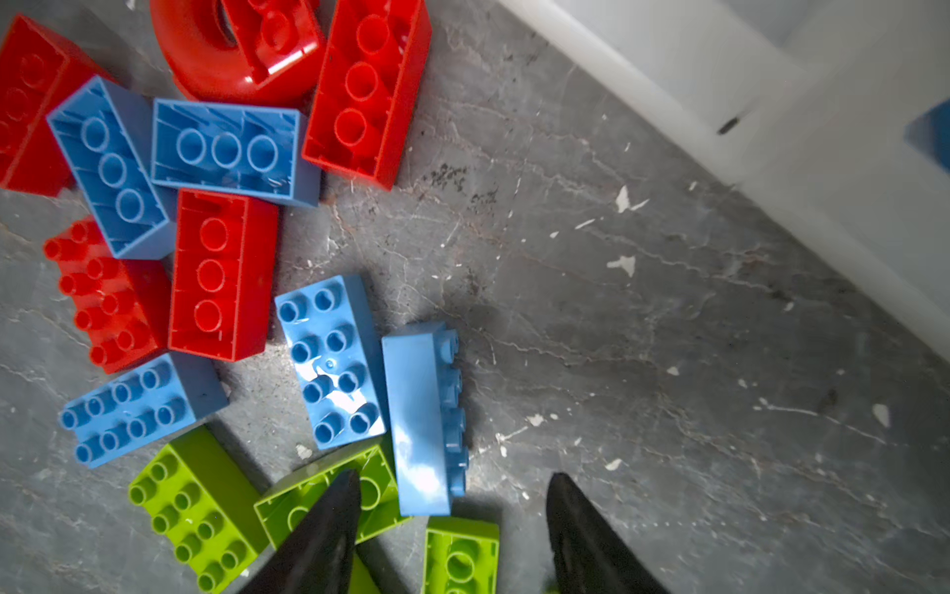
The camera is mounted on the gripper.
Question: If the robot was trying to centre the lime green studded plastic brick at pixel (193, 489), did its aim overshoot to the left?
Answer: No

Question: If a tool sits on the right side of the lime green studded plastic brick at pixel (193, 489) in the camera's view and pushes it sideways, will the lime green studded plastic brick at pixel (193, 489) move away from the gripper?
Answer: Yes

